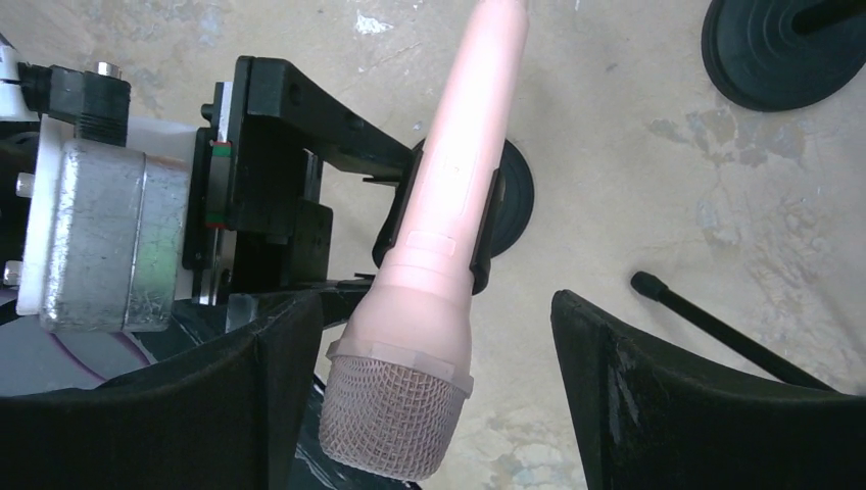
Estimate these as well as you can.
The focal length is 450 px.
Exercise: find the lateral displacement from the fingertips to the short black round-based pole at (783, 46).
23.9 cm to the right.
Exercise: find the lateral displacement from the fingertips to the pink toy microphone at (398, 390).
1.1 cm to the left.
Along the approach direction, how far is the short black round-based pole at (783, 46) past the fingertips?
21.9 cm.
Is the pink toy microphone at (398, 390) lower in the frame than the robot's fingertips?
Yes.
